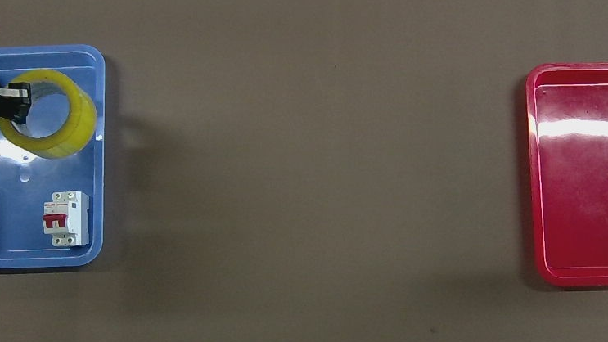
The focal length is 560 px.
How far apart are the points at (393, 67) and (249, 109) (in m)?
0.23
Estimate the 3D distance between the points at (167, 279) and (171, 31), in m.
0.39
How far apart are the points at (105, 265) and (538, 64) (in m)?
0.73
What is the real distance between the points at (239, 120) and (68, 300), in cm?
37.2
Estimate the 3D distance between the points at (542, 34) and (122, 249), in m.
0.73
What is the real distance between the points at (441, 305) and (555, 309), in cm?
16.9
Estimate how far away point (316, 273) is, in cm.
84.4
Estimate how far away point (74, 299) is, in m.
0.84
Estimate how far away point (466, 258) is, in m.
0.84
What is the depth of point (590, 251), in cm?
84.3
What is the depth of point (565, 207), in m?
0.85
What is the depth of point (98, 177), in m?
0.84
